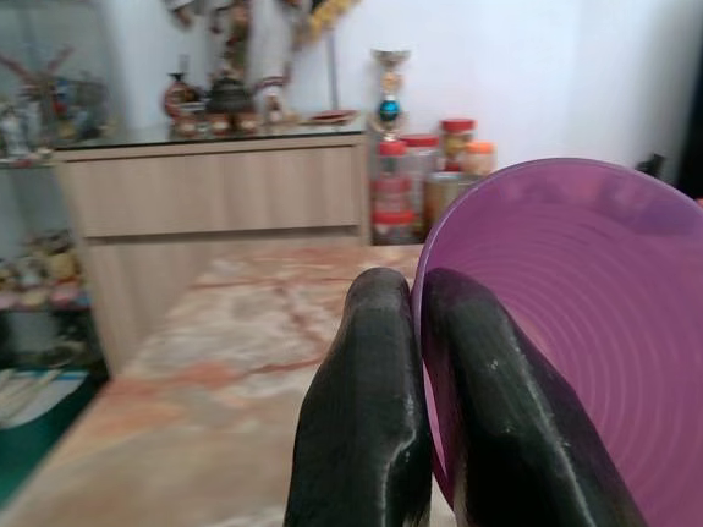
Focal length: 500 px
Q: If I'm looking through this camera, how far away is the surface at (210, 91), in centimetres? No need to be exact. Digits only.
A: 93
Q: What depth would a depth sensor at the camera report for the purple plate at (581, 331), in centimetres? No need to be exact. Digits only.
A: 14
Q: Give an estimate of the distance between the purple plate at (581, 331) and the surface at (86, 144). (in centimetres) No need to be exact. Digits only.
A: 95
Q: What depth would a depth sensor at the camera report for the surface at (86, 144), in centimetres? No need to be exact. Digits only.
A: 88
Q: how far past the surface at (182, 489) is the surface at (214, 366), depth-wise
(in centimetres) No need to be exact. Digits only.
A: 14
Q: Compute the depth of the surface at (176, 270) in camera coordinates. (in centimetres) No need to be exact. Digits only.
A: 94
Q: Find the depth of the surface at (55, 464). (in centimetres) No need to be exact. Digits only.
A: 37
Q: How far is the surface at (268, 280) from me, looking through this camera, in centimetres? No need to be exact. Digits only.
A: 68
